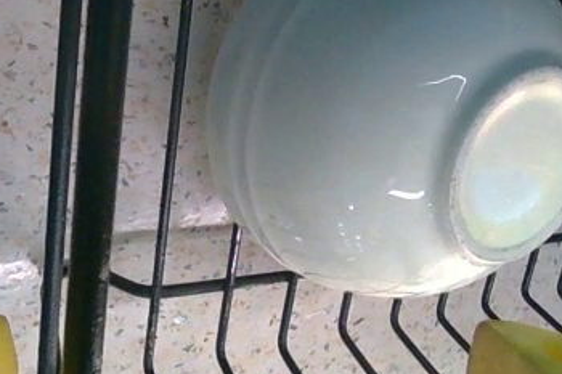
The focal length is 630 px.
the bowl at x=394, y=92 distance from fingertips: 6.9 centimetres
